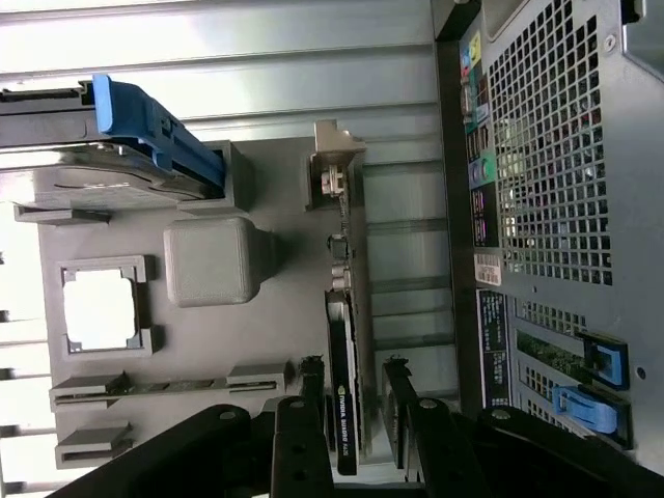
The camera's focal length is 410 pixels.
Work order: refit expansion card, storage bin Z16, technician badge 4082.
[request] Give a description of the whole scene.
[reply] A grey tray holding computer parts sits on a ridged metal surface, with a black gripper reaching in from the bottom around a narrow card. A part with a blue handle sits at the upper left of the tray, and a square chip-like piece rests in a holder below it. On the right is a metal computer case with a mesh panel, ports and blue latches.
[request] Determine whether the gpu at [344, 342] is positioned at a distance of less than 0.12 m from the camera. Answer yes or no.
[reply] No
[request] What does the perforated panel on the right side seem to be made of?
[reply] Bare grey metal
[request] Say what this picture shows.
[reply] A black robot gripper is at a narrow computer card on a grey tray of parts, next to a metal computer case.
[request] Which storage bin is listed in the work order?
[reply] The storage bin listed is Z16.
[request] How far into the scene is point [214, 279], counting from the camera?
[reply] About 0.132 m from the camera.
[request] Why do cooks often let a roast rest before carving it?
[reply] Resting helps the meat hold on to its juices when it is cut.
